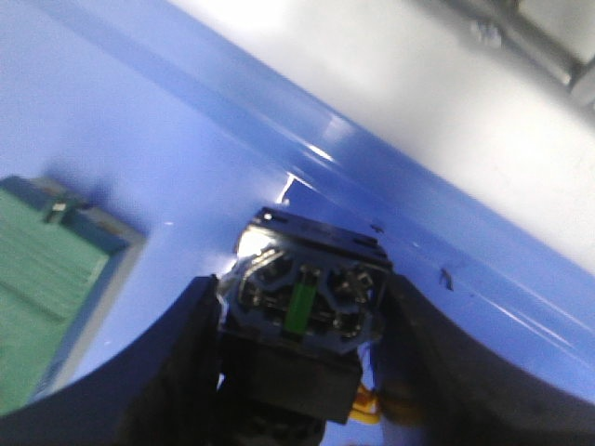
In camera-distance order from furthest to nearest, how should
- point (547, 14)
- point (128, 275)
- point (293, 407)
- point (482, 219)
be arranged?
point (128, 275) → point (547, 14) → point (482, 219) → point (293, 407)

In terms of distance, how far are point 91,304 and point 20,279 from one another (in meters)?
0.023

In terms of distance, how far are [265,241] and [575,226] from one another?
0.114m

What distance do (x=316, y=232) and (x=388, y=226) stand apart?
0.136ft

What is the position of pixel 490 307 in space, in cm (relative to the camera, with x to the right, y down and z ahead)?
(6.8, 3.7, 16.4)

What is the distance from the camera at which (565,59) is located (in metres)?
0.127

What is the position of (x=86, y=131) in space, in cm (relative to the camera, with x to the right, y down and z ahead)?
(-7.8, -2.6, 16.9)

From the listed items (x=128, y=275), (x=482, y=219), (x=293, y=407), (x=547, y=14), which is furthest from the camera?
(x=128, y=275)

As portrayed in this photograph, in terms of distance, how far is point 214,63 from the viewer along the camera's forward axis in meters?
0.134

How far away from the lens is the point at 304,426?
0.355ft

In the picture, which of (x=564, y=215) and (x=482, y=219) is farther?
(x=564, y=215)

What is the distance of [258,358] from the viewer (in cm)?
10.5

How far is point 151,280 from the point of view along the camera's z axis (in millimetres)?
174

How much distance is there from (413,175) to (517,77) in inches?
2.29

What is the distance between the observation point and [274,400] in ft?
0.350

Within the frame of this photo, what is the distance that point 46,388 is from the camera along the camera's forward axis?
0.164m

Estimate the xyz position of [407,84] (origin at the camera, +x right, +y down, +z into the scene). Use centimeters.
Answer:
(3.8, -4.1, 15.9)

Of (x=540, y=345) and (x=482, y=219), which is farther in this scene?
(x=540, y=345)

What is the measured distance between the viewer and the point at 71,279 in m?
0.146

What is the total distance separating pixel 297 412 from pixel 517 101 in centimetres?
12.2

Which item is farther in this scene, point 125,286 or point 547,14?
point 125,286

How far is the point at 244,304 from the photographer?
0.359 ft
